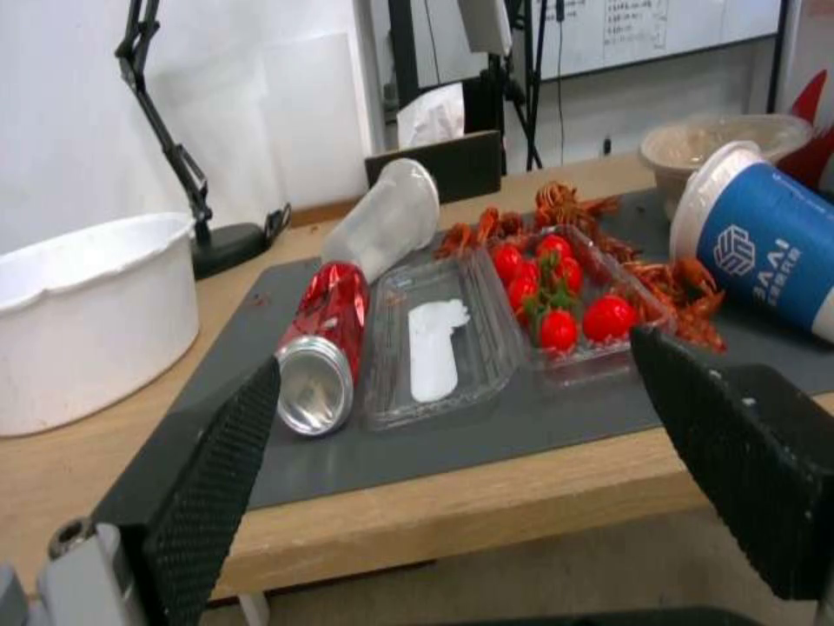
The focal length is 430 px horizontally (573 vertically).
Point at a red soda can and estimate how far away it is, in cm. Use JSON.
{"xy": [326, 344], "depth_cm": 26.8}
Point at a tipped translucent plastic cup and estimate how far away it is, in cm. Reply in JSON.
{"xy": [387, 216], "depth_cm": 49.3}
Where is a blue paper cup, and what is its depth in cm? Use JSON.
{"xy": [765, 248], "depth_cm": 28.8}
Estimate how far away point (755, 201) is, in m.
0.298
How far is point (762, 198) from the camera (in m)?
0.296
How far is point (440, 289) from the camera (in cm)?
42.2
